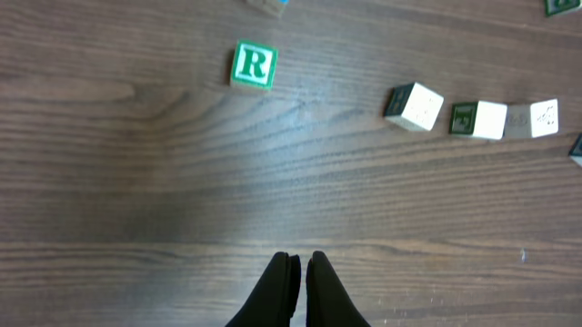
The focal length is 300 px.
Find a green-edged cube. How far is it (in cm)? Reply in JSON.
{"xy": [255, 55], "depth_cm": 20.8}
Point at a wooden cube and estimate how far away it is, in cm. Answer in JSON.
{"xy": [415, 104], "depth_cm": 23.8}
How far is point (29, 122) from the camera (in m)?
0.210
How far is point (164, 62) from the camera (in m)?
0.224
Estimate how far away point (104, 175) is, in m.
0.223
